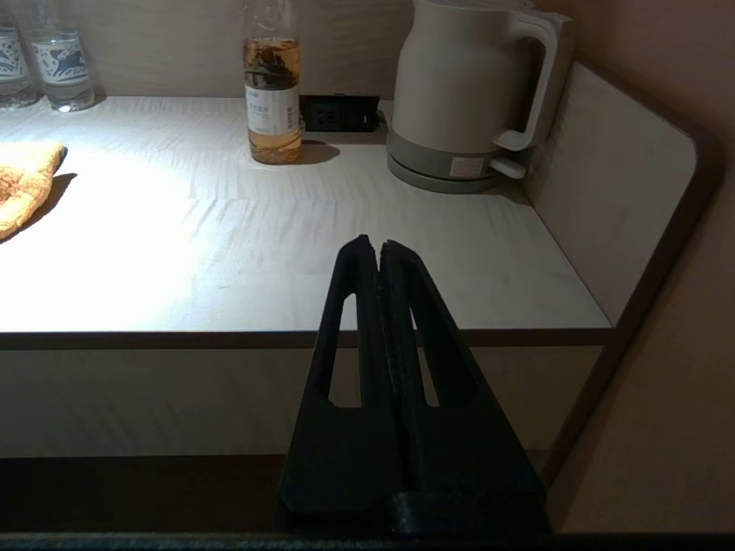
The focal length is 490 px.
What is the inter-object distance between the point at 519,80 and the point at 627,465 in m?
0.38

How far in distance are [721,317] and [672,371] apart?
0.216 feet

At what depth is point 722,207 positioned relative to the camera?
335mm

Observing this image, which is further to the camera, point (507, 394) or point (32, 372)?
point (507, 394)

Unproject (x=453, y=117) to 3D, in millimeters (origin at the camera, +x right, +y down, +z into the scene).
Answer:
(87, -162, 510)

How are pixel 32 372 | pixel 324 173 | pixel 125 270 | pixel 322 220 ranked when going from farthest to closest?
pixel 324 173
pixel 322 220
pixel 125 270
pixel 32 372

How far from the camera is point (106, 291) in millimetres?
397

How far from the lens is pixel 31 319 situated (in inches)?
14.38

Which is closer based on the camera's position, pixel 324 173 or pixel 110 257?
pixel 110 257

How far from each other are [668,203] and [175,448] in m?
0.45

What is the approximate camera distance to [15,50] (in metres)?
0.66

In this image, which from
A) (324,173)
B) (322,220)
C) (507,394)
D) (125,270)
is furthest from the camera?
(324,173)

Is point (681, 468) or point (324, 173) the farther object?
point (324, 173)

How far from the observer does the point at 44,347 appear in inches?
14.29

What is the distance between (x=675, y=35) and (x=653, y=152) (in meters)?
0.09

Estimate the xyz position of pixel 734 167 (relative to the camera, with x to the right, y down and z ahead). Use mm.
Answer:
(233, -69, 323)

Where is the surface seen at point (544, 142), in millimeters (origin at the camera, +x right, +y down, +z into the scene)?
(179, -135, 510)

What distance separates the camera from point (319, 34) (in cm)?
72.0

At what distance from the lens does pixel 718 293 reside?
0.34m

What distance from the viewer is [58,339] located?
1.183 feet

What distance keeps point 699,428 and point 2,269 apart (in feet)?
1.86

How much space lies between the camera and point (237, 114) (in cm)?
70.8

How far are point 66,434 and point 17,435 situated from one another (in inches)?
1.64
